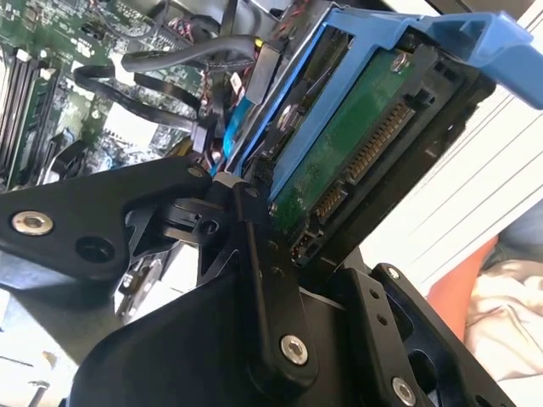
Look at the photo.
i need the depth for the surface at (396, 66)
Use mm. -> 92 mm
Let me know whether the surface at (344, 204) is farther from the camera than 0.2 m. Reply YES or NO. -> NO
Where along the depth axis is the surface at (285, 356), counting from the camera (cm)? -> 6.2 cm
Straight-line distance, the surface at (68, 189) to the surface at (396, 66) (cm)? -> 8.9 cm
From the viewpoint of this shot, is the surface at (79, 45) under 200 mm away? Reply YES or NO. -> NO
